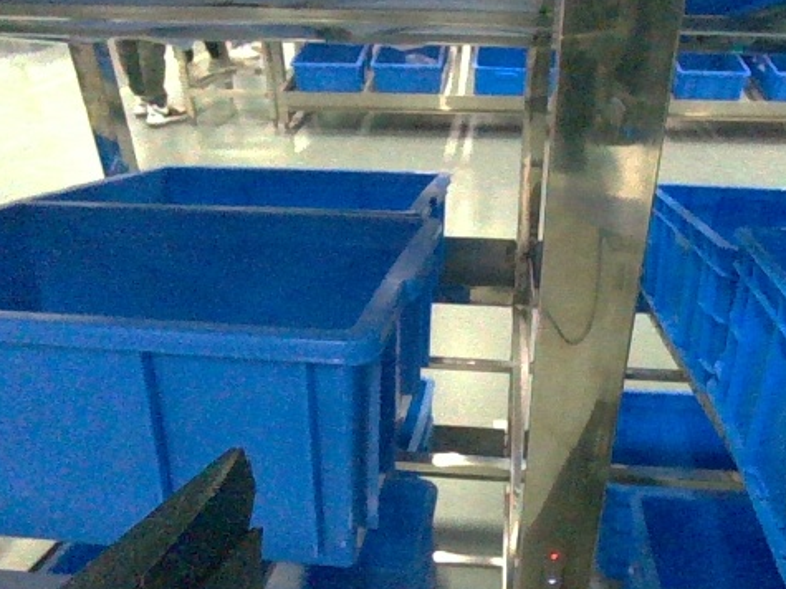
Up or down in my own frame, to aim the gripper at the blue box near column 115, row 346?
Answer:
Go down.
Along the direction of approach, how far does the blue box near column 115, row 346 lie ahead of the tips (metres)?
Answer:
Approximately 0.244 m.
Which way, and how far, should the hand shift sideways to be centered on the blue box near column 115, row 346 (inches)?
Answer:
It's 8.4 in left.
